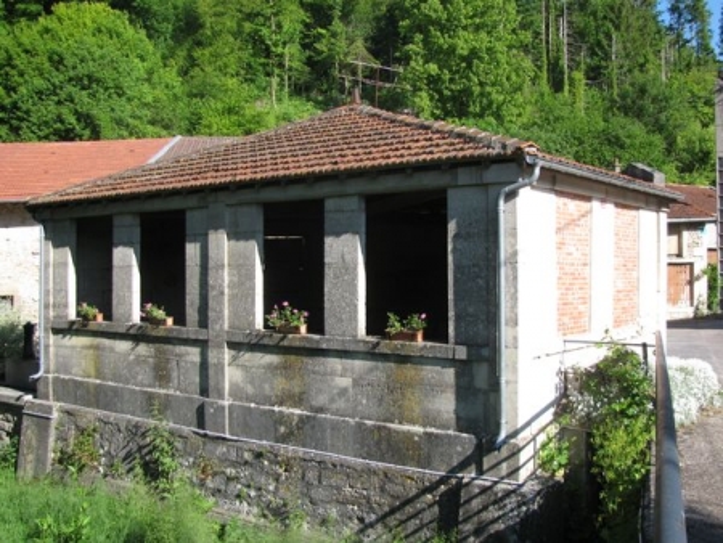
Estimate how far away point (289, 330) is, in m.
10.000
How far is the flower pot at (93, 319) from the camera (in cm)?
1273.4
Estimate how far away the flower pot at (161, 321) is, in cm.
1171.1
